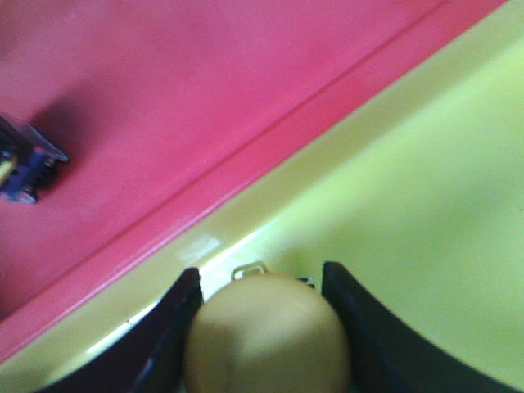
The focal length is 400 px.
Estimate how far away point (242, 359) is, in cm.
8.9
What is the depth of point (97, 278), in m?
0.158
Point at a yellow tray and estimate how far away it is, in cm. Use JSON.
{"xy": [426, 205], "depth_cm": 17.2}
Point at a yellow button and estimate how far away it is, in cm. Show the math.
Location: (267, 331)
Edge pixels: (191, 327), (342, 327)
Apparent span = 342 - 191 = 151 px
Physical span ~ 3.5 cm
Depth = focal length * physical span / apparent span = 400 * 3.5 / 151 = 9.3 cm
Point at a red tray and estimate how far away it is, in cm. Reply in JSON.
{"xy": [163, 106], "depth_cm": 20.1}
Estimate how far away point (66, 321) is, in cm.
16.2
